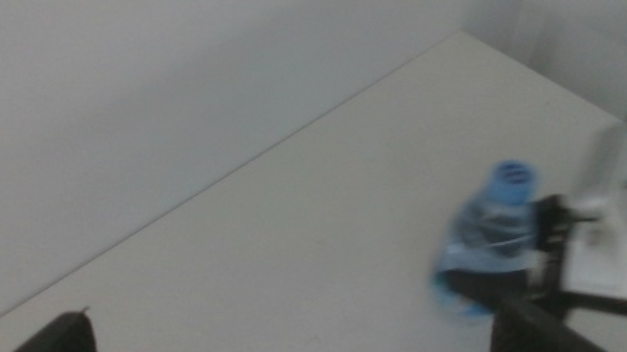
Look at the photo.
**does the camera sit more than 100 centimeters from the surface at (301, 217)
True or false?**
False

**Next: depth of the surface at (496, 91) minus depth of the surface at (261, 324). Give it in cm. Digits only.**
19.7

**Quick one: the surface at (291, 147) or the surface at (147, 292), which is farther out from the camera?**
surface at (291, 147)

**What distance separates the surface at (26, 9) from the camera? Give it in cm. Digits only.**
44.5

